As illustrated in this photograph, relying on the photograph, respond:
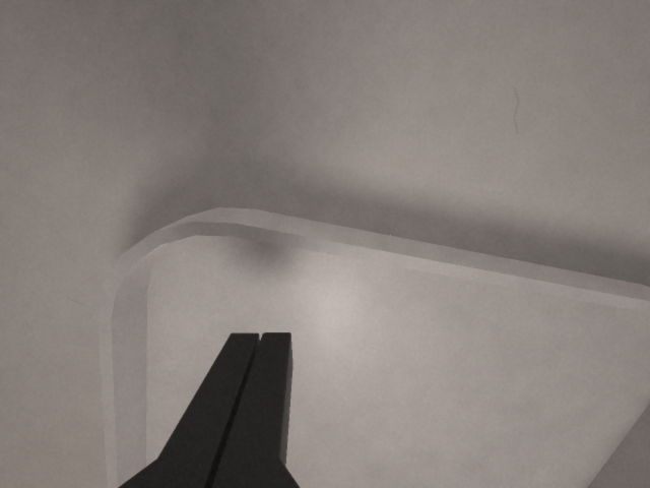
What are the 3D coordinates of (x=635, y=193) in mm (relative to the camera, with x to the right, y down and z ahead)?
(131, -21, 114)

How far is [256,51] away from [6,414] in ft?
0.711

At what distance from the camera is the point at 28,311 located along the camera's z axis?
12.4cm

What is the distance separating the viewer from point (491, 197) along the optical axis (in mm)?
113

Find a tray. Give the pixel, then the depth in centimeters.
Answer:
(383,355), 13.3 centimeters

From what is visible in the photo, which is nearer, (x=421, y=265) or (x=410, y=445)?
(x=421, y=265)

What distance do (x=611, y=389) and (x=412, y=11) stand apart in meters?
0.205

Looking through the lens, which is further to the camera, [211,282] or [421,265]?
[211,282]

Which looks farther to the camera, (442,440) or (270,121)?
(442,440)

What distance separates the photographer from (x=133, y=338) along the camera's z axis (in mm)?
115

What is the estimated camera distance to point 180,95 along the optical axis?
9.8cm

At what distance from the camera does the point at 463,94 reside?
3.97 inches

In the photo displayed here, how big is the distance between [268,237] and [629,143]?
0.146 m

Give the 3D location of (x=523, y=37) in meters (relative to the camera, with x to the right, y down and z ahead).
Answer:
(0.070, -0.073, 0.096)

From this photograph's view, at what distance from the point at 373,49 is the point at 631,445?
24.5 centimetres

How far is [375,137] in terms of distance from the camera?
0.105 metres

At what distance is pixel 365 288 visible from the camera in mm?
121

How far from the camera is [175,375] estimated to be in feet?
0.437
